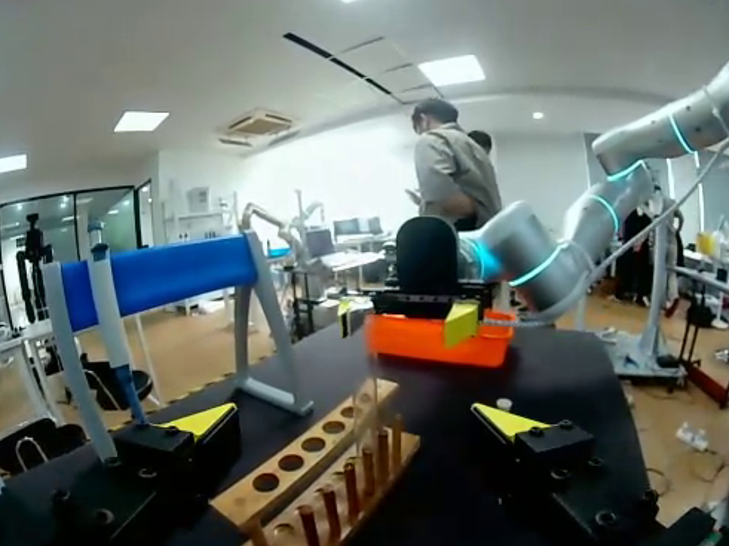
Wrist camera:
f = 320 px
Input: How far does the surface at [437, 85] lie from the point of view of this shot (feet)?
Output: 10
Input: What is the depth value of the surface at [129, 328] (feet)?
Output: 11
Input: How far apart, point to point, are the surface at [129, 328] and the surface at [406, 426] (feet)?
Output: 15
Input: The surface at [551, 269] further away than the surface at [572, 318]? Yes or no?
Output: No
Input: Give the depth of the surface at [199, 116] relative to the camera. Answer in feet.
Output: 10
